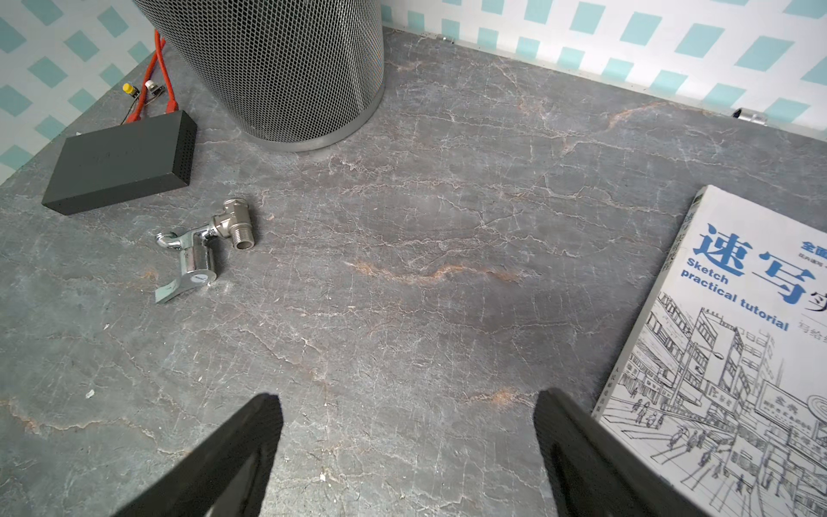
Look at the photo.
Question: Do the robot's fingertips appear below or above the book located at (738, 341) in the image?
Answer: below

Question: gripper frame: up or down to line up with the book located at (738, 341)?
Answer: down

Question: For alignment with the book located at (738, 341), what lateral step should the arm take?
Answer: 0.278 m right

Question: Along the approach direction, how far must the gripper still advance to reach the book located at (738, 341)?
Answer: 0.126 m

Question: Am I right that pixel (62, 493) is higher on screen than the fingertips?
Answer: no

